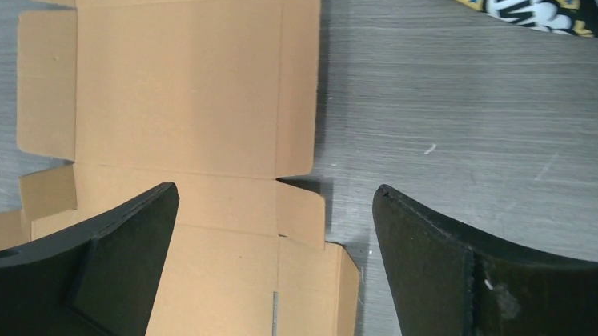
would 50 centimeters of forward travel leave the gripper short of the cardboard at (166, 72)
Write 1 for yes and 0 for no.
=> 0
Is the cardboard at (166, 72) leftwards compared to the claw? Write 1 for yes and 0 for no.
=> 1
